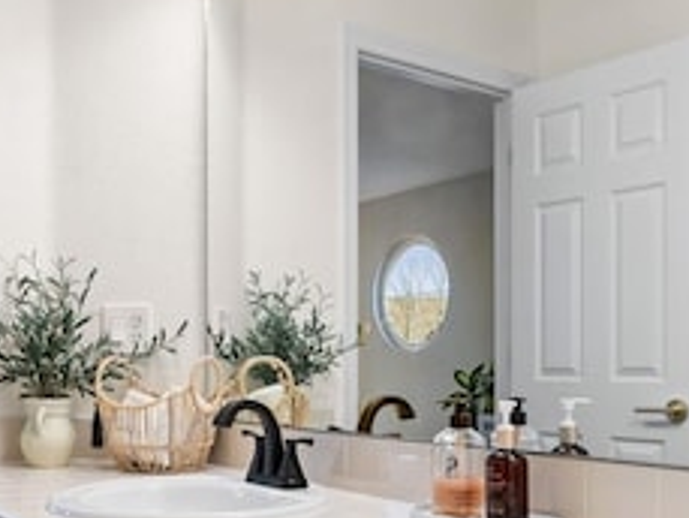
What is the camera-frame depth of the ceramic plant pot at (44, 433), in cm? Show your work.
Opposite edges: (46, 397), (46, 468)
Real size parallel to the image plane ≈ 16.4 cm
Size in pixels = 468 - 397 = 71 px
Focal length ≈ 920 px
Depth = focal length · real size / size in pixels = 920 · 16.4 / 71 = 212.5 cm
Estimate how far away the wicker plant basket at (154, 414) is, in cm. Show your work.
Opposite edges: (92, 395), (230, 395)
Real size parallel to the image plane ≈ 30.4 cm
Size in pixels = 230 - 92 = 138 px
Depth = focal length · real size / size in pixels = 920 · 30.4 / 138 = 202.7 cm
